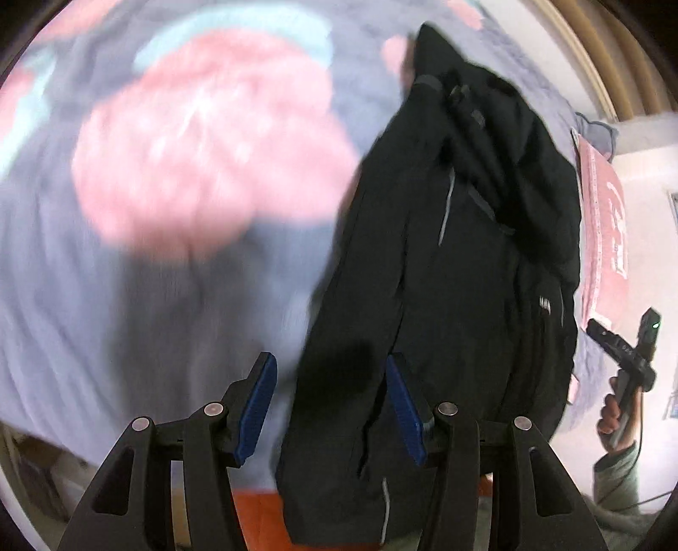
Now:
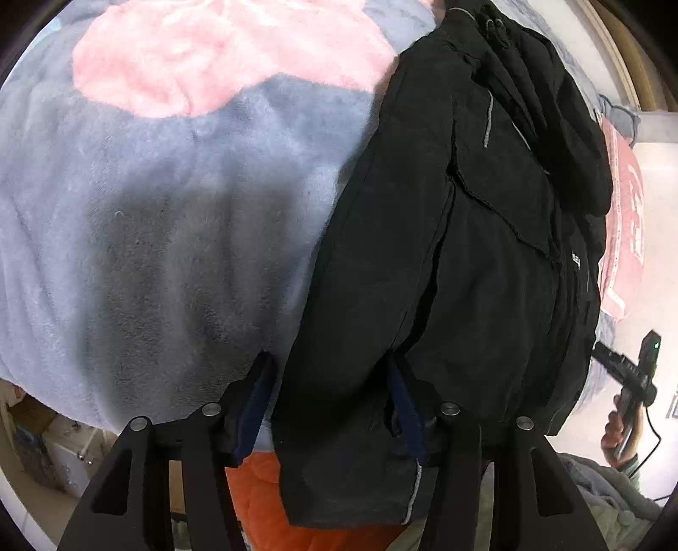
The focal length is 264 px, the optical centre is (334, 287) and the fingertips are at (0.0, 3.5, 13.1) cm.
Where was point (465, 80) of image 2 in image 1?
[424, 178]
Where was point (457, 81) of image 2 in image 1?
[415, 185]
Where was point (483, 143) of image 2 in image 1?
[438, 241]
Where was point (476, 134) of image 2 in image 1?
[430, 235]
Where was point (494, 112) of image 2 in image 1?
[454, 195]
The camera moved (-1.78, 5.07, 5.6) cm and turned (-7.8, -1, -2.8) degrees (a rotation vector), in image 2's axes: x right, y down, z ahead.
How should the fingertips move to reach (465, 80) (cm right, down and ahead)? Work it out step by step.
In image 1: (424, 178)
Lens distortion: too large to triangulate
Depth ~ 15.2 cm
Right of the camera ~ 11.3 cm
Down from the camera ~ -17.8 cm
Offset = (right, down, depth) - fingertips = (11.3, -17.8, 15.2) - (0.0, 3.5, 13.1) = (11.3, -21.3, 2.1) cm
Between the fingers? no
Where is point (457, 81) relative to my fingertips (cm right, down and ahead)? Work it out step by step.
In image 1: (415, 185)
Lens distortion: too large to triangulate
Depth ~ 14.6 cm
Right of the camera ~ 10.0 cm
Down from the camera ~ -16.7 cm
Offset = (right, down, depth) - fingertips = (10.0, -16.7, 14.6) - (0.0, 3.5, 13.1) = (10.0, -20.2, 1.5) cm
Between the fingers? no
